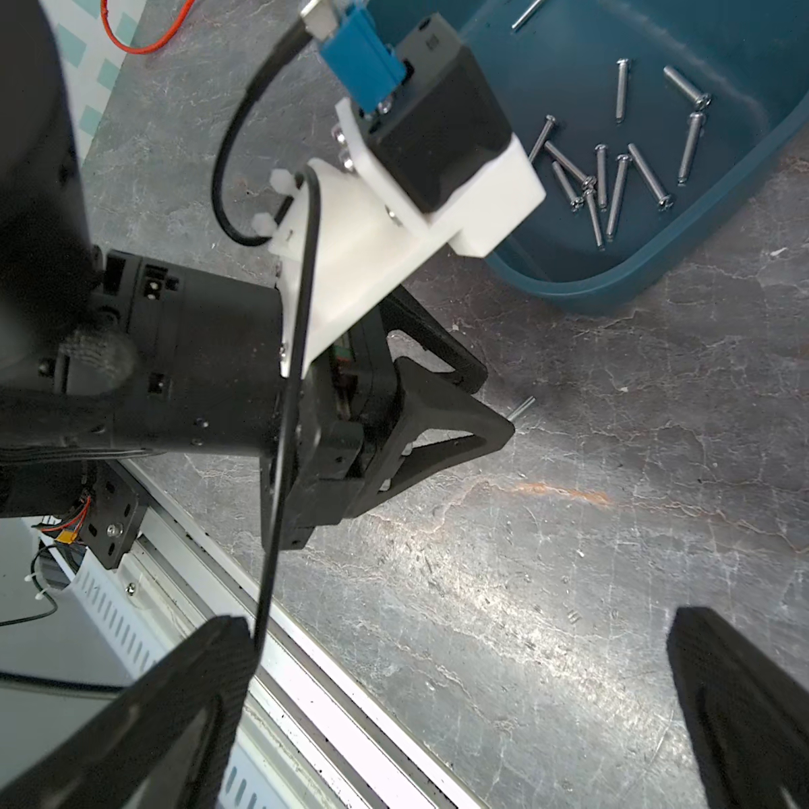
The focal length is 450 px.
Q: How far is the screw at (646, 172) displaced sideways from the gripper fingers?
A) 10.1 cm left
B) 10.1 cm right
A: B
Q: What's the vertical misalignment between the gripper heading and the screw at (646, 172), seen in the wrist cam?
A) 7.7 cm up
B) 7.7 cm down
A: A
